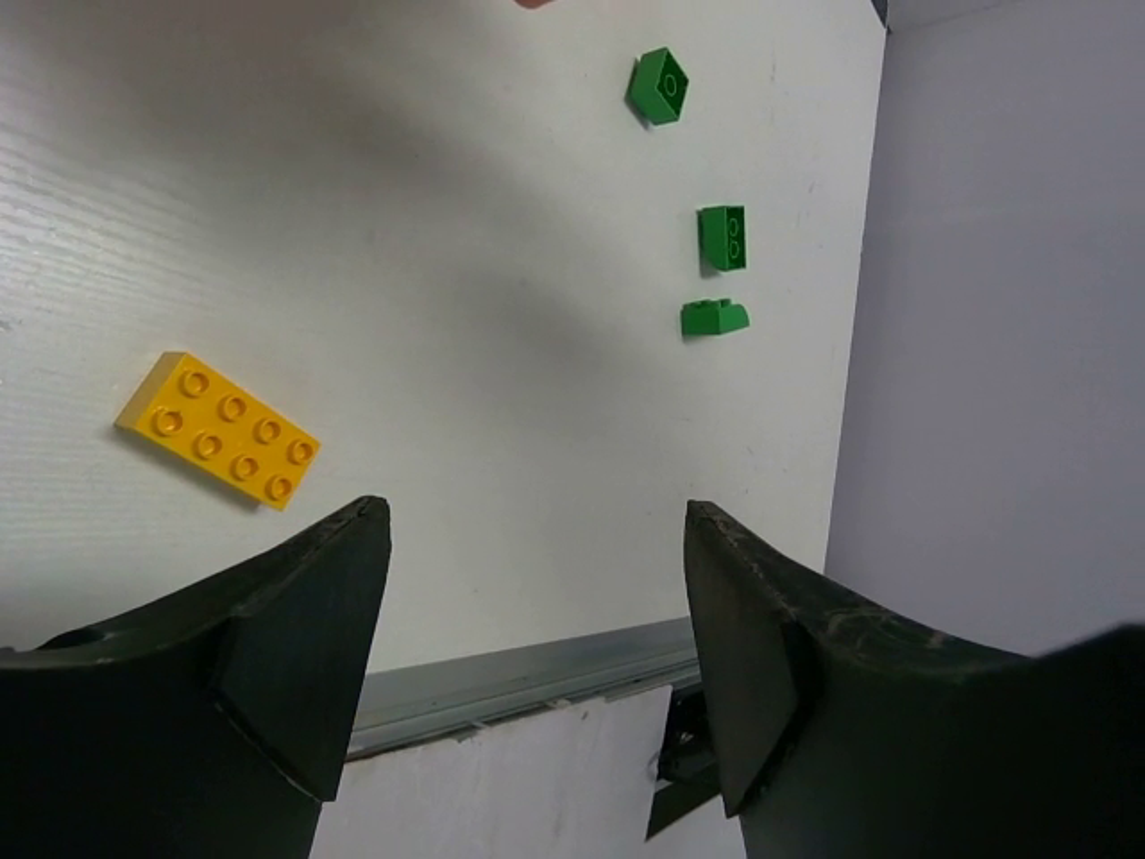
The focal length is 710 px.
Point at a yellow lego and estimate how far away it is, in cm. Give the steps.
Location: (185, 407)
Edge pixels: (142, 384), (305, 473)
Apparent size = sqrt((305 - 142)^2 + (473 - 384)^2) = 186 px
Actual size ≈ 6.6 cm
Distance = focal length * actual size / apparent size = 710 * 6.6 / 186 = 25.2 cm
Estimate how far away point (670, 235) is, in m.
0.499
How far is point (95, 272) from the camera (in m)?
0.234
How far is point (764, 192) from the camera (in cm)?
60.6
